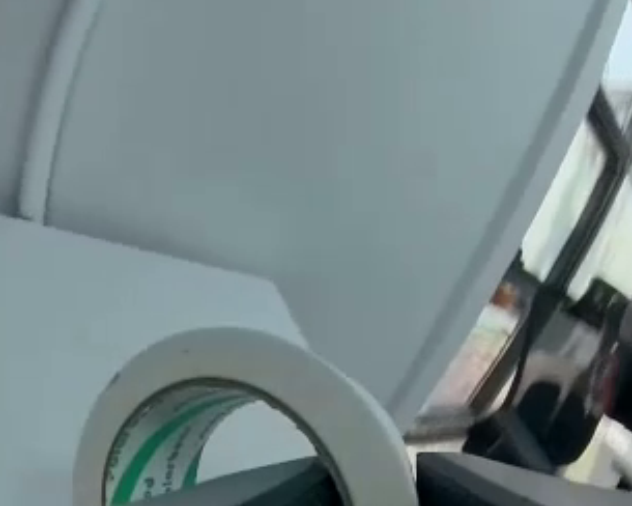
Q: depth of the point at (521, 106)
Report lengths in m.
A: The point at (521, 106) sits about 0.602 m away.
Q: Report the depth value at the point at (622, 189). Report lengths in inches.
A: The camera is 52.9 in from the point at (622, 189).
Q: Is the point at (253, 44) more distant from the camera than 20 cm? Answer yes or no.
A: Yes.
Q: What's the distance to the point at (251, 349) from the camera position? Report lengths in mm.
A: The depth is 87 mm.
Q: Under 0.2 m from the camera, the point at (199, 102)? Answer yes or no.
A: No.
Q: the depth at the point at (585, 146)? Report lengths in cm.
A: It's about 114.2 cm away.
